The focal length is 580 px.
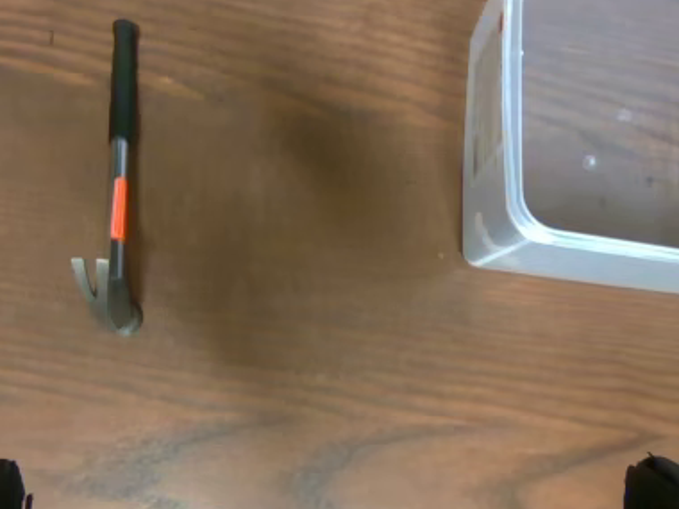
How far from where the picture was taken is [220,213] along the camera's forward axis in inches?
13.18

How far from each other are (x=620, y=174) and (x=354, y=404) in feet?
0.754

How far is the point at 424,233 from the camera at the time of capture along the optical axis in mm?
351

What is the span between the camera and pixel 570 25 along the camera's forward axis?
0.405 metres

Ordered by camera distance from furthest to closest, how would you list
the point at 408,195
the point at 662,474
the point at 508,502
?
the point at 408,195
the point at 508,502
the point at 662,474

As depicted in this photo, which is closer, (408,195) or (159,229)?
(159,229)

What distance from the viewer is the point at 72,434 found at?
292 mm

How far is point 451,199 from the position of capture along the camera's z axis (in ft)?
1.178

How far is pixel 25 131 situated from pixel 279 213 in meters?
0.150

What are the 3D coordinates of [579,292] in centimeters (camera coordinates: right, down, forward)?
(14.9, 2.3, 35.6)

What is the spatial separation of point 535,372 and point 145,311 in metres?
0.225

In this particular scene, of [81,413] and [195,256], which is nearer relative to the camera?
[81,413]

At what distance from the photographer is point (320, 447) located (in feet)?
1.013

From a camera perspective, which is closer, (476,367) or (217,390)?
(217,390)

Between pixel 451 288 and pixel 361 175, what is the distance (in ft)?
0.283

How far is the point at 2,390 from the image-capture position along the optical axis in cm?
29.3

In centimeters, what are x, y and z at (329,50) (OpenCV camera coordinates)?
(-0.6, -12.9, 37.4)

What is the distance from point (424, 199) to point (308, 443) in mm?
159

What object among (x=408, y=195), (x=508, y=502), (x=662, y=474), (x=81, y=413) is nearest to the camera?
(x=662, y=474)

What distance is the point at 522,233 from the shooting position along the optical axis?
25.4 cm

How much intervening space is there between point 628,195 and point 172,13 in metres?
0.310

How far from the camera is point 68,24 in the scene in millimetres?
351

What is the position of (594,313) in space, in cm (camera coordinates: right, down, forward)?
(15.7, 3.6, 35.4)
